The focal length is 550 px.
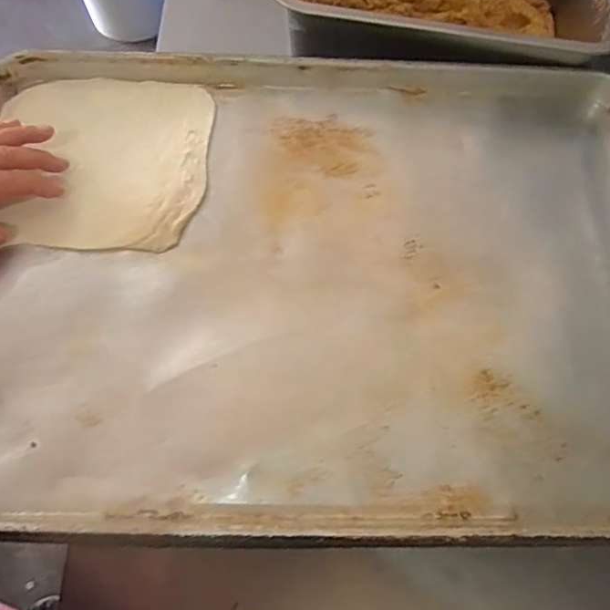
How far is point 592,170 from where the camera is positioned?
494mm

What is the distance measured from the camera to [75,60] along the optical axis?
50.7cm

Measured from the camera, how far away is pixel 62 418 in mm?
400

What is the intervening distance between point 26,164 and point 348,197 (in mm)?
266

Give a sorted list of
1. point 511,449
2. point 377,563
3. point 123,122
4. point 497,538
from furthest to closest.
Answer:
point 123,122, point 377,563, point 511,449, point 497,538

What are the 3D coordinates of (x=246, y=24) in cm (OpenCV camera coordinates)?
(-8.1, -39.8, 74.6)

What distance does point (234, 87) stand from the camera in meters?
0.521

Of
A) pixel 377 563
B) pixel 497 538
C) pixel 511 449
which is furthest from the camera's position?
pixel 377 563

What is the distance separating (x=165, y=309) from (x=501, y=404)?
26.4 cm

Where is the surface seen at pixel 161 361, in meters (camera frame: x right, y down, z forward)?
(-0.105, 0.040, 0.415)

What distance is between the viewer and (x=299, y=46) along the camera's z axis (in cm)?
54.2

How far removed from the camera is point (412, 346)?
0.419 metres

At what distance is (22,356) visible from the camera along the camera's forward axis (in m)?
0.416

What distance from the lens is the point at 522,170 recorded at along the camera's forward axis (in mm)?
500

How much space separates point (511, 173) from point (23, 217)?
43.1 cm

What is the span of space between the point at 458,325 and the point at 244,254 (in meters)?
0.180

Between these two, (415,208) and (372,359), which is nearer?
(372,359)

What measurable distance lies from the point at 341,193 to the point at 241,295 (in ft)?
0.424

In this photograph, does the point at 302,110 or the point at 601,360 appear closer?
the point at 601,360

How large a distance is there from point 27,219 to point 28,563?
1014 mm

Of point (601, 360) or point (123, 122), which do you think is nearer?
point (601, 360)

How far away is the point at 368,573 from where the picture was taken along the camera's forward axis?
1.441 ft

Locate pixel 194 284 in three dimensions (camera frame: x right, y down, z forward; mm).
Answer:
(-86, -19, 439)
